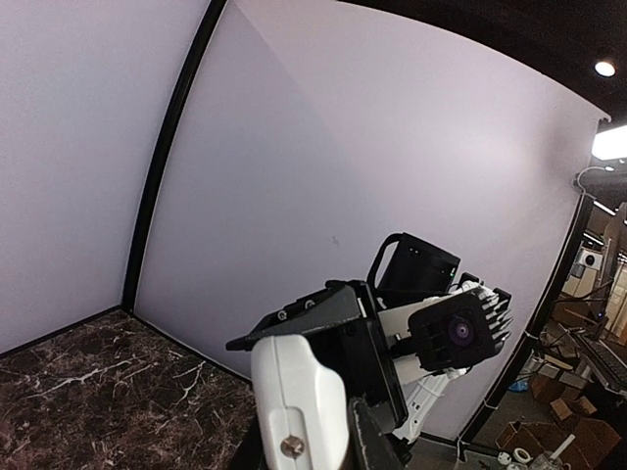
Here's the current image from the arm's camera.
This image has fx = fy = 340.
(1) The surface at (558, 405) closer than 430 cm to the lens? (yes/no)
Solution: yes
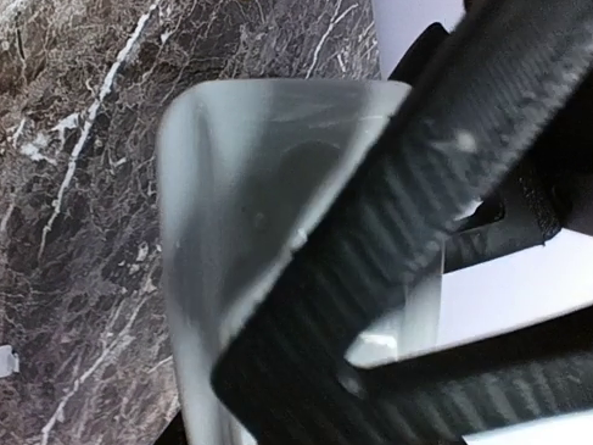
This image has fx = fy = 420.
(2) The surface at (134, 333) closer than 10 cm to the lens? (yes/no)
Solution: no
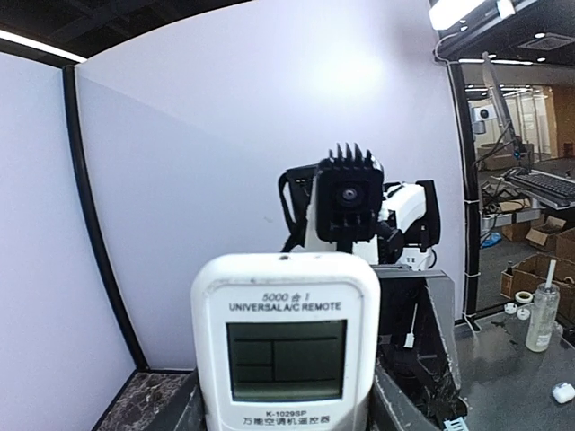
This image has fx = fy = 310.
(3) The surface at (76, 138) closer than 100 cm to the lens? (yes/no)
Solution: yes
